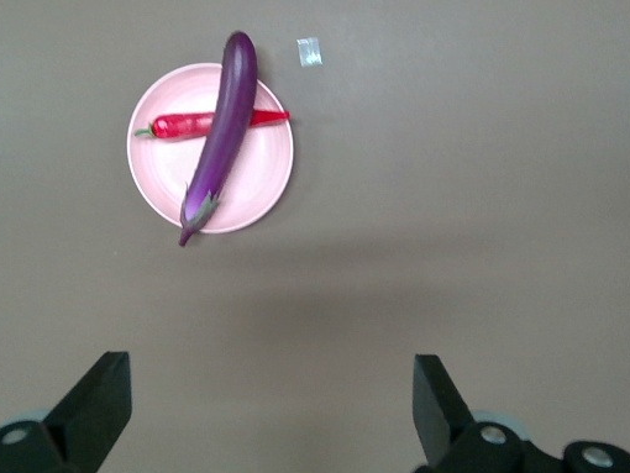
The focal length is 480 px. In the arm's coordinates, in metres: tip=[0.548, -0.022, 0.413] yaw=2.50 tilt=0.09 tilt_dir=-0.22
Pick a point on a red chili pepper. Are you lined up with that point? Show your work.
Red chili pepper: at (192, 125)
Spot straight below the gripper: (324, 190)
Error right in the picture ≈ -0.149 m
Error up in the picture ≈ 0.082 m
Picture right, in the arm's axes = (cos(yaw), sin(yaw)) = (cos(2.50), sin(2.50)) = (-0.801, 0.598)
Picture up, in the arm's axes = (-sin(yaw), cos(yaw)) = (-0.598, -0.801)
Move = error right × picture right + error up × picture up = -0.149 × (-0.801, 0.598) + 0.082 × (-0.598, -0.801) = (0.070, -0.155) m
Target = tip + move = (0.548, -0.022) + (0.070, -0.155) = (0.618, -0.177) m
Length of the move = √(0.070² + (-0.155)²) = 0.170 m
Lined up (within 0.02 m)? 0.170 ≥ 0.02, so no
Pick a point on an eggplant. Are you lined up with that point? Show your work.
Eggplant: at (239, 73)
Spot straight below the gripper: (324, 190)
Error right in the picture ≈ -0.085 m
Error up in the picture ≈ 0.135 m
Picture right, in the arm's axes = (cos(yaw), sin(yaw)) = (cos(2.50), sin(2.50)) = (-0.801, 0.598)
Picture up, in the arm's axes = (-sin(yaw), cos(yaw)) = (-0.598, -0.801)
Move = error right × picture right + error up × picture up = -0.085 × (-0.801, 0.598) + 0.135 × (-0.598, -0.801) = (-0.013, -0.159) m
Target = tip + move = (0.548, -0.022) + (-0.013, -0.159) = (0.535, -0.181) m
Length of the move = √((-0.013)² + (-0.159)²) = 0.160 m
Lined up (within 0.02 m)? 0.160 ≥ 0.02, so no
